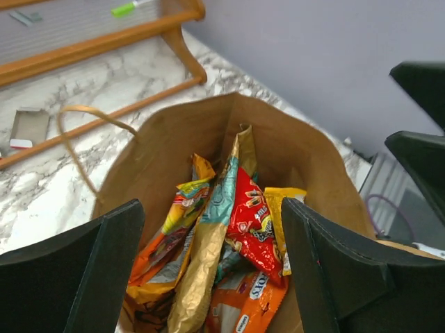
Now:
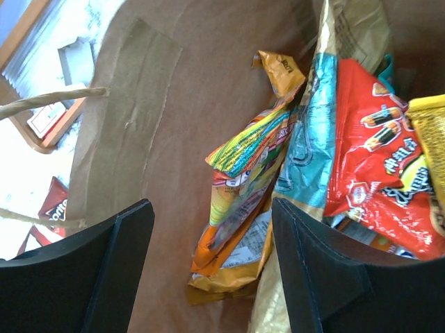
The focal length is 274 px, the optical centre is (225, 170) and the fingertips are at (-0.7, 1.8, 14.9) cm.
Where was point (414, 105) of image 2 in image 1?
[266, 190]
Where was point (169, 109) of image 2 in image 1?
[151, 163]
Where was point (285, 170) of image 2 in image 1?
[207, 209]
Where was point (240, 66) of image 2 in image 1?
[183, 158]
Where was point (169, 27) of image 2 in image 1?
[169, 124]
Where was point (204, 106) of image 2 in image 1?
[162, 171]
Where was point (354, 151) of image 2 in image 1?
[241, 205]
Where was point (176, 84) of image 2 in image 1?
[159, 151]
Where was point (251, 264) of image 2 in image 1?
[168, 283]
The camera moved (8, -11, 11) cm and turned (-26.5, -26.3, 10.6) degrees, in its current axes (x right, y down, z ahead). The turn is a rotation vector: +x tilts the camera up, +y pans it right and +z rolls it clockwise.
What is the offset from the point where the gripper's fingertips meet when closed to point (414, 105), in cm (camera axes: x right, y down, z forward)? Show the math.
Same point in image 1: (266, 190)
Lens distortion: small
Corrected for the turn = (266, 190) rotated by (26.5, 26.3, -10.6) degrees = (420, 19)
Parallax in y = 19 - 105 = -86 px
Pixels from centre = 19 - 170 = -151 px
Depth = (focal length * move down - pixels from centre * move ahead) / parallax = (274 * (-11) - (-151) * 11) / (-86) = (-3014 - (-1661)) / (-86) = -1353 / (-86) = 15.7 cm
Right of the camera ≈ 11.0 cm
Down from the camera ≈ -3.8 cm
From the fingertips = (right, down, depth) - fingertips = (11.0, -3.8, 15.7) - (-0.7, 1.8, 14.9) = (11.7, -5.6, 0.8) cm
Would closing now pinch that exact spot? no
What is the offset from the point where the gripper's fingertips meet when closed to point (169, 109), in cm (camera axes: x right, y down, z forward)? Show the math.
Same point in image 1: (151, 163)
Lens distortion: small
Corrected for the turn = (151, 163) rotated by (26.5, 26.3, -10.6) degrees = (267, 28)
Parallax in x = 267 - 169 = 98 px
Pixels from centre = 267 - 225 = 42 px
Depth = (focal length * move right - pixels from centre * move ahead) / parallax = (274 * 8 - 42 * 11) / 98 = (2192 - 462) / 98 = 1730 / 98 = 17.7 cm
Right of the camera = (x - centre x) * depth / focal length = (169 - 225) * 17.7 / 274 = -3.6 cm
Down from the camera = (y - centre y) * depth / focal length = (109 - 170) * 17.7 / 274 = -3.9 cm
From the fingertips = (right, down, depth) - fingertips = (-3.6, -3.9, 17.7) - (-0.7, 1.8, 14.9) = (-2.9, -5.7, 2.8) cm
Would closing now pinch that exact spot? no
